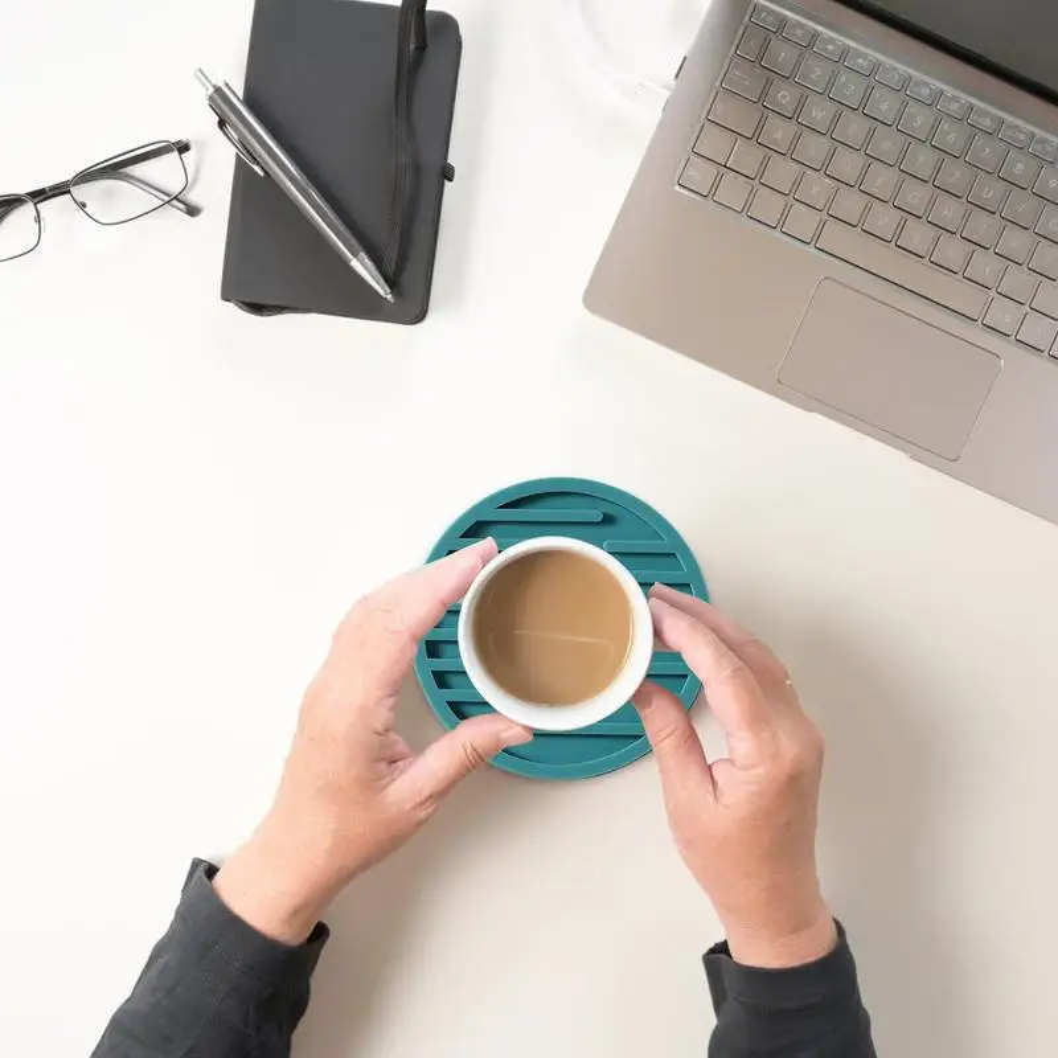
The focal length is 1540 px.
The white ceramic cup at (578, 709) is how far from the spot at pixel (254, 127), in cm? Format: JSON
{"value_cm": 33.4}

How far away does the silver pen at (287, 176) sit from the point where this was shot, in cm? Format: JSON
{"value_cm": 75.8}

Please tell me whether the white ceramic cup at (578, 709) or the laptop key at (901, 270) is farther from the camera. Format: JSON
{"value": "laptop key"}

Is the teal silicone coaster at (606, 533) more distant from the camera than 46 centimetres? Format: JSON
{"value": true}

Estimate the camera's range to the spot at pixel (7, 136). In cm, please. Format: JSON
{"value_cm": 78.7}

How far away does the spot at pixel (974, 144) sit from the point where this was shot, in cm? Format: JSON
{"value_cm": 76.3}

